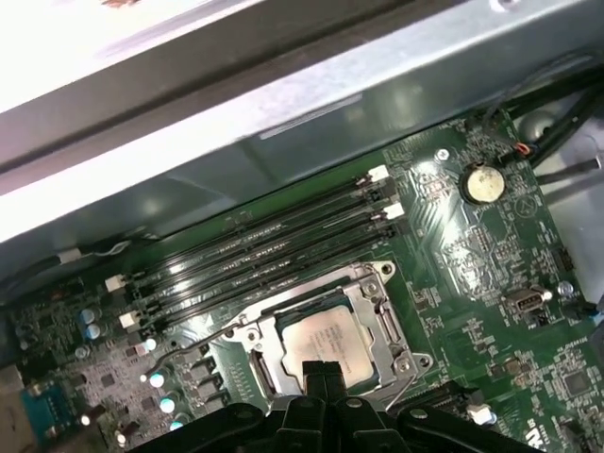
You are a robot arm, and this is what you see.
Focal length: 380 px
How far from the cpu at x=326, y=340 is the spot at x=467, y=289?
approx. 8.4 cm
Camera distance of the spot at x=521, y=276?
approx. 20.7 cm
Kindly provide the distance between the spot at x=458, y=234 and the spot at x=555, y=144.
approx. 7.9 cm
Camera-to-cpu at x=326, y=340 range?
approx. 20.0 cm
Guess how far the spot at x=555, y=144 is from the lens.
approx. 21.3 cm
Find the depth of the spot at x=20, y=423.
approx. 19.3 cm
Tell me how far into the scene the spot at x=467, y=289 sits, measured from the camera.
approx. 20.7 cm
Can you tell how far the spot at x=28, y=56 is from the camera?
approx. 23.0 cm
